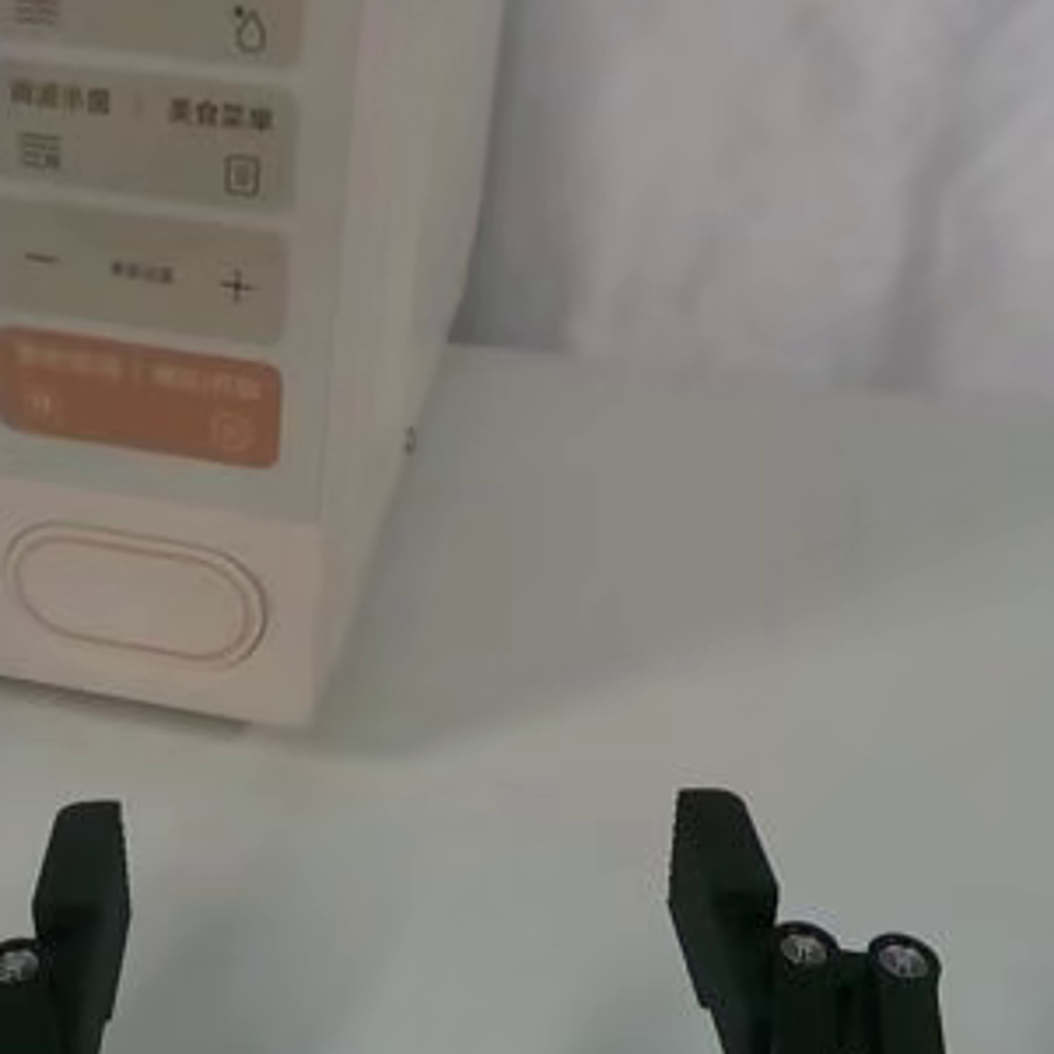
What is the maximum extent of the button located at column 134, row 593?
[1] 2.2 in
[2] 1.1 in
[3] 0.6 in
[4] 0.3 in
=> 1
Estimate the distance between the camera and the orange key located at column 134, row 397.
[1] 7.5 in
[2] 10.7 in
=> 2
